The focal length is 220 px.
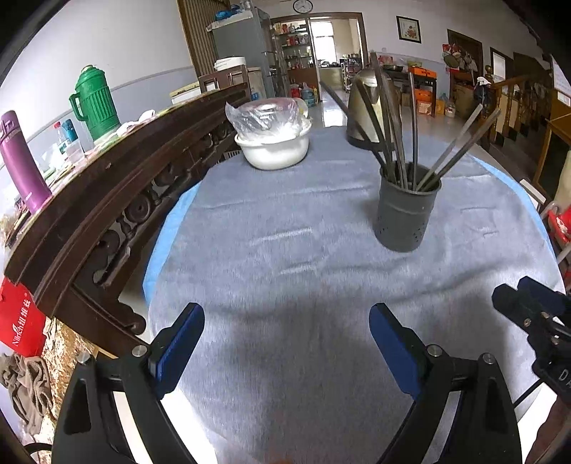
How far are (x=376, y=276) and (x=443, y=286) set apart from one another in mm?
95

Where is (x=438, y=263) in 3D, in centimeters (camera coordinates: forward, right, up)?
(24.9, 21.1, -2.6)

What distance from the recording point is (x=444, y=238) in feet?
0.901

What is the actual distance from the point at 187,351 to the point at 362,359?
17.7 centimetres

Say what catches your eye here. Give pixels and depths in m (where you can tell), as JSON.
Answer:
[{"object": "grey table cloth", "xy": [286, 271], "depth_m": 0.287}, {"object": "green thermos", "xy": [95, 104]}, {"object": "purple bottle", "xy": [21, 161]}, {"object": "carved dark wooden sideboard", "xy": [107, 186], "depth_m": 0.282}, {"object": "gold kettle", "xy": [359, 121]}, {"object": "dark grey perforated utensil holder", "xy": [407, 211], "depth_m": 0.225}]

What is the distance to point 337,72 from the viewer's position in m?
3.449

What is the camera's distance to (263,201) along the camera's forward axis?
404 mm

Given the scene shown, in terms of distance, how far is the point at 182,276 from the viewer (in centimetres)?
30.6

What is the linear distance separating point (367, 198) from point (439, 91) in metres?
4.801

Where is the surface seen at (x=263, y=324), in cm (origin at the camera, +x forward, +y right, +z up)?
(23.8, -2.5, -9.0)

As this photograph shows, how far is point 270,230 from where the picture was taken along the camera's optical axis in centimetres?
34.6

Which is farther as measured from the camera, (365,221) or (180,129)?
(180,129)

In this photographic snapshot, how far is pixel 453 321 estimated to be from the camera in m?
0.191

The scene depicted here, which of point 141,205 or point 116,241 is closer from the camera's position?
point 116,241

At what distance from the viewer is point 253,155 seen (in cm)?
45.9

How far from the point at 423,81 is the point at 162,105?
4050 millimetres

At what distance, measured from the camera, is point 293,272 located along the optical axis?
0.926ft

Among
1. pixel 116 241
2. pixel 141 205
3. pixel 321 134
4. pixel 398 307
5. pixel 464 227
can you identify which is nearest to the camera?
pixel 398 307
